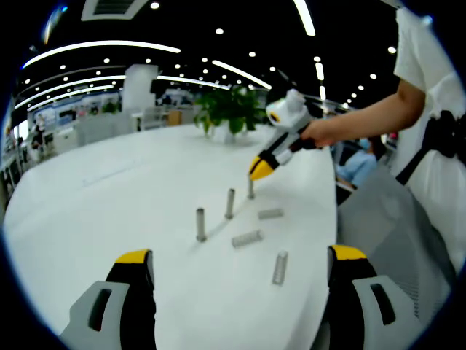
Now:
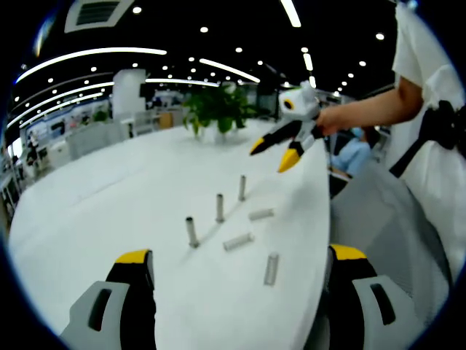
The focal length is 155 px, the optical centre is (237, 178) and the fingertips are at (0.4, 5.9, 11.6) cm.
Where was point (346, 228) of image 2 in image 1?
[353, 233]
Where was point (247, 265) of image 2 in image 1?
[255, 262]
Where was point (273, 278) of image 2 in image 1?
[281, 277]
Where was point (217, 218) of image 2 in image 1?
[226, 214]
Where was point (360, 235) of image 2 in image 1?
[366, 239]
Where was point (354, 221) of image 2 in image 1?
[360, 226]
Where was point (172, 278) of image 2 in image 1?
[176, 271]
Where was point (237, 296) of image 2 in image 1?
[243, 293]
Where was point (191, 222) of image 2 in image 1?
[202, 214]
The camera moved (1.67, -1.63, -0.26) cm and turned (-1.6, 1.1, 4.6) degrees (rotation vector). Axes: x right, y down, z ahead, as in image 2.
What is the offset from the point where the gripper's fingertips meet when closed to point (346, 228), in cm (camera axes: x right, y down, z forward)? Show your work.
Same point in image 1: (353, 233)
Lens distortion: large, but it mostly cancels out here
With the camera's turn undone = (353, 233) rotated by (1.6, -1.1, -4.6) degrees = (351, 218)
Parallax in y = 218 - 228 = -10 px
Pixels from centre = 218 - 178 = 40 px
Depth = (focal length × move down - pixels from centre × move ahead) / parallax = (155 × (-1.63) - 40 × (-0.26)) / (-10) = (-252.65 - (-10.4)) / (-10) = -242.25 / (-10) = 24.2 cm
Right of the camera ≈ 21.8 cm
Down from the camera ≈ 10.0 cm
Offset = (right, down, depth) - fingertips = (21.8, 10.0, 24.2) - (0.4, 5.9, 11.6) = (21.4, 4.1, 12.6) cm
Would the fingertips close on that exact spot? no
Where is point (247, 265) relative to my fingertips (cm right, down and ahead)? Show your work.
Same point in image 1: (255, 262)
Lens distortion: too large to triangulate
Depth by eye ≈ 20.4 cm
Right of the camera ≈ 1.4 cm
Down from the camera ≈ 12.7 cm
Offset = (right, down, depth) - fingertips = (1.4, 12.7, 20.4) - (0.4, 5.9, 11.6) = (1.0, 6.8, 8.8) cm
Would the fingertips close on that exact spot? no
